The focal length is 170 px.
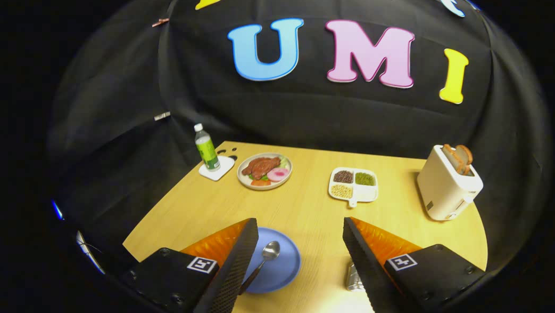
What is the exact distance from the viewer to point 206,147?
0.629 m

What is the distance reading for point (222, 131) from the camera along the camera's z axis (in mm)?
924

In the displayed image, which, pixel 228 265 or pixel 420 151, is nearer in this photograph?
pixel 228 265

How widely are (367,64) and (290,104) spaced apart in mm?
383

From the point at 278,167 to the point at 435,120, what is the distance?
75.3cm

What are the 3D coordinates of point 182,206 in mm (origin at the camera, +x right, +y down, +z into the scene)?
(-333, 193, 518)

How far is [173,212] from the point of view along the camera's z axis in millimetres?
490

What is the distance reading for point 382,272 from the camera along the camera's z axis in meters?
0.058

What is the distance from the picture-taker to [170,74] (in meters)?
0.773

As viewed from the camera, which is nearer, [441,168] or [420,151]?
[441,168]

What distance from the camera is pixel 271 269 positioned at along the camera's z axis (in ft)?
1.014

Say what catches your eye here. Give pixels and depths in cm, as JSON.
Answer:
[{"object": "white toaster", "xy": [447, 184], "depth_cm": 27.1}, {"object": "green bottle", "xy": [205, 148], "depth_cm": 62.8}, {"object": "metal spoon", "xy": [265, 256], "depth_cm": 32.7}, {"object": "wooden table", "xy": [308, 210], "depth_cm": 46.3}, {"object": "blue plate", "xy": [282, 267], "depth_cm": 30.8}]

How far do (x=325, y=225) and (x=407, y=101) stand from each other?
644 millimetres

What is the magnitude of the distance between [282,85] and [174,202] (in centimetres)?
67.8

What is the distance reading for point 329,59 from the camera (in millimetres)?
559

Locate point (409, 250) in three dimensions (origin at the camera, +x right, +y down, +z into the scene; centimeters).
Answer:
(7.9, 7.0, 6.9)

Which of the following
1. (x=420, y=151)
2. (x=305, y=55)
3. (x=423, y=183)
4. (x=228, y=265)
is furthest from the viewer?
(x=420, y=151)

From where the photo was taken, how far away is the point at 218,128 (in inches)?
36.32
